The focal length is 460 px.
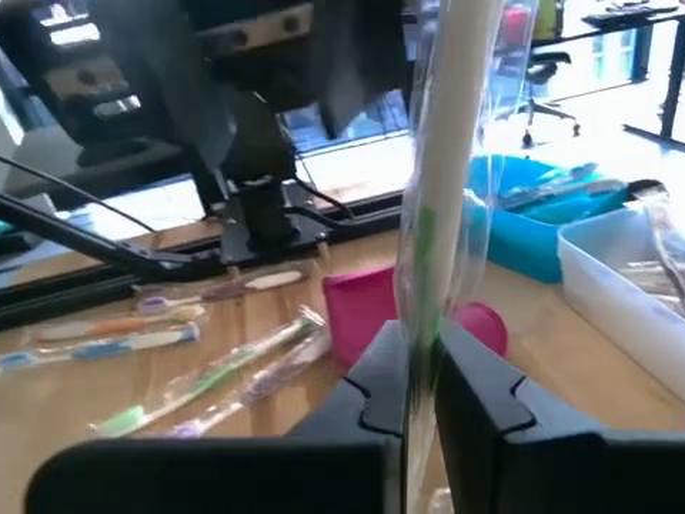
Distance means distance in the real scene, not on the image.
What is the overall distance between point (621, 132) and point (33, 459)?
3.499 meters

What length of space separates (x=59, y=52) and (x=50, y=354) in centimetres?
38.3

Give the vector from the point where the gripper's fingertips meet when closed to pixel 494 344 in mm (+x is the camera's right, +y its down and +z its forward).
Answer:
(95, 48, 233)

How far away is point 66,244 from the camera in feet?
1.671

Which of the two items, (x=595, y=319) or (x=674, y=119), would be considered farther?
(x=674, y=119)

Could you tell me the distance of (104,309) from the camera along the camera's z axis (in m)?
0.535

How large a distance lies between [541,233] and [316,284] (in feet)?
0.767

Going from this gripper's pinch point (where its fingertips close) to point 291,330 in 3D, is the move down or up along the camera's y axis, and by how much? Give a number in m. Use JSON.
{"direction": "down", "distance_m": 0.049}

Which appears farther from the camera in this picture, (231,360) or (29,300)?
(29,300)

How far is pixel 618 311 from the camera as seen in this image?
1.064ft

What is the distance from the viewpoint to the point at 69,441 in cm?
37.1

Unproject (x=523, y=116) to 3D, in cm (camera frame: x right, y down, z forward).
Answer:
(136.5, -106.2, 338.4)

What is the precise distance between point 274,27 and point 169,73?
0.182 ft

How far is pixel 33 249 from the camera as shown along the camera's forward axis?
3.037 m

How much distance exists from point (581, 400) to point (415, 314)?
277 mm

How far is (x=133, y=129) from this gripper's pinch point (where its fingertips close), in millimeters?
164

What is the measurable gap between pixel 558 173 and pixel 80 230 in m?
0.514

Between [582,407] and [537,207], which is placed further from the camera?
[537,207]

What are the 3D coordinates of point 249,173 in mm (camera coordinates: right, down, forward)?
(-100, -91, 513)

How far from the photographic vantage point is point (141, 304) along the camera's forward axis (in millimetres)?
510

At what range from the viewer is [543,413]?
61 mm

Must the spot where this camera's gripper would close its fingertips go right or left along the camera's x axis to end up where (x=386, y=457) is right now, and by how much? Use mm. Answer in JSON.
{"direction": "left", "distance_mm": 16}

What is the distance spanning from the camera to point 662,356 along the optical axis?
292 mm

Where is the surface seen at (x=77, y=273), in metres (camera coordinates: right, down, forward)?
(-0.317, 0.020, 0.582)

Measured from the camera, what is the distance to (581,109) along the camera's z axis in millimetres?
3445

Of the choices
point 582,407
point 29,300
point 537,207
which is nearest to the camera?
point 582,407

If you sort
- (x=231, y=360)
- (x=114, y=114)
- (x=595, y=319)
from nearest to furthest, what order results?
(x=114, y=114) < (x=595, y=319) < (x=231, y=360)
